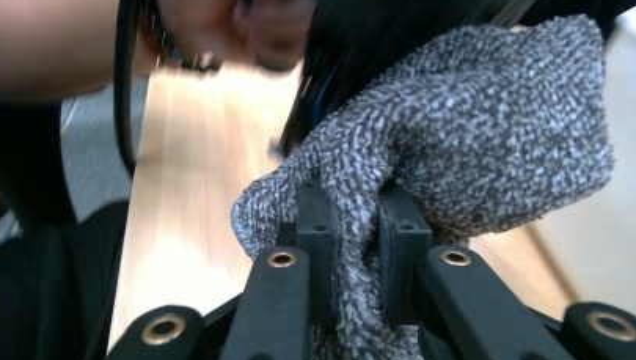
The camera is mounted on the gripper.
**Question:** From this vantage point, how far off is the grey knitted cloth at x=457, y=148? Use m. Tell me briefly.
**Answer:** The depth of the grey knitted cloth at x=457, y=148 is 0.084 metres.

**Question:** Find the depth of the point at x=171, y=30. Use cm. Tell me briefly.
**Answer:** Looking through the camera, the point at x=171, y=30 is about 20.0 centimetres away.

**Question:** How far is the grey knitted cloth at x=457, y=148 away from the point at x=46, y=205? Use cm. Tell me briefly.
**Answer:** Straight-line distance, the grey knitted cloth at x=457, y=148 to the point at x=46, y=205: 43.7 centimetres.

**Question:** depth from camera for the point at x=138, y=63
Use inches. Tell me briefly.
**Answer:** The point at x=138, y=63 sits 8.8 inches from the camera.

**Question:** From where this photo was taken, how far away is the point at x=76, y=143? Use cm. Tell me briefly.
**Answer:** Along the camera's viewing axis, the point at x=76, y=143 is 126.9 centimetres out.

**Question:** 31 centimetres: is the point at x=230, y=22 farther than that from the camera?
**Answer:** No

